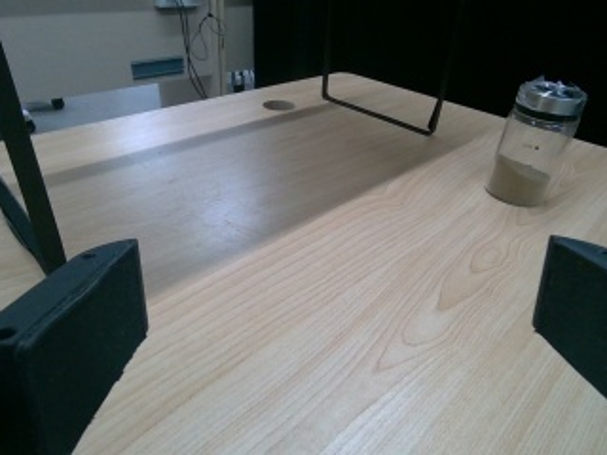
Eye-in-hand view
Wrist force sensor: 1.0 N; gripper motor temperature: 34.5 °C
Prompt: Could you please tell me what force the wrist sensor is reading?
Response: 1.0 N

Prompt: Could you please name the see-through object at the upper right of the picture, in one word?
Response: Jar

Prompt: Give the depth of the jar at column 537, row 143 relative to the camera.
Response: About 41.6cm.

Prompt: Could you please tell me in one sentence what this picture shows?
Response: A robot gripper's dark jaws are open over a light wood-grain table, with a clear container of brownish powder standing toward the right.

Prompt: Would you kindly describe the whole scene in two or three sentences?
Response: The view looks across a light wood-grain table, with two dark gripper jaws at the lower left and right edges. A transparent container partly filled with a brownish substance stands on the right, and a thin black frame rests on the table near the back. Beyond the table are a pale wall with some hanging cables and a dark area.

